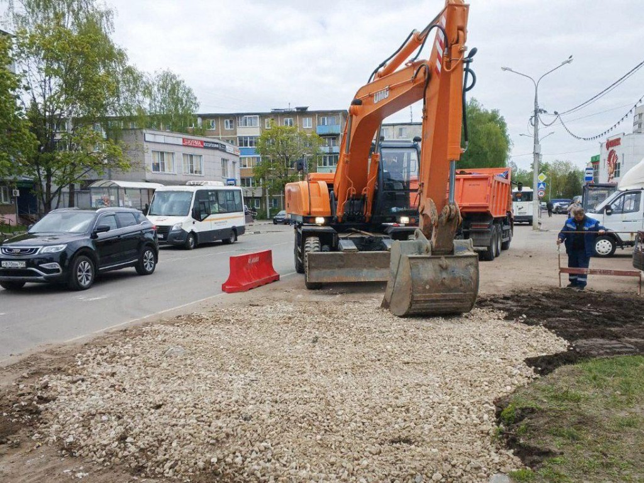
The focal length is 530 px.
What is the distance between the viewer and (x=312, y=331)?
7.02 meters

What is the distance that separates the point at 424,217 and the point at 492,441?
4088 millimetres

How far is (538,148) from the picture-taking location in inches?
1271

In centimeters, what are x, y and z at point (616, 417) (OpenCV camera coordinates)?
(235, 140, 422)

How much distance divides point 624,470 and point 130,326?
6.48 meters

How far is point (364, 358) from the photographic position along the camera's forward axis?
19.0ft

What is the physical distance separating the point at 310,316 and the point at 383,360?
2480 millimetres

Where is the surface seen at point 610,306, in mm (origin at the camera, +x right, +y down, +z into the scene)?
(4808, 1085, 8836)

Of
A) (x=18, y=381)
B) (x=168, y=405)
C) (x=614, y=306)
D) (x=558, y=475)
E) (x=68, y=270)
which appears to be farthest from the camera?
(x=68, y=270)

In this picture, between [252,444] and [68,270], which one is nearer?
[252,444]

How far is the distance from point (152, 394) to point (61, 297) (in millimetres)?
6889

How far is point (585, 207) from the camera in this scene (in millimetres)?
24078

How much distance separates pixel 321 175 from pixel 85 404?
8.77 m

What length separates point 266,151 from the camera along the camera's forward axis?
57594mm

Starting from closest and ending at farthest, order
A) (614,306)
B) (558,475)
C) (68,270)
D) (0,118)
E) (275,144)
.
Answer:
(558,475) < (614,306) < (68,270) < (0,118) < (275,144)

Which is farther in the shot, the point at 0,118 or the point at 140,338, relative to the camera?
the point at 0,118

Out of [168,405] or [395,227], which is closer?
[168,405]

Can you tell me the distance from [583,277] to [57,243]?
35.4ft

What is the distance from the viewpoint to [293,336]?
6789 mm

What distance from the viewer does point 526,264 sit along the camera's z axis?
1545 centimetres

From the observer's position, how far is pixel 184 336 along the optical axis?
22.8 feet

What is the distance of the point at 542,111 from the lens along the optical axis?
32.4 m

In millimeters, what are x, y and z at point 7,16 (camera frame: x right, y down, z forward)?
(-18470, -13230, 31094)
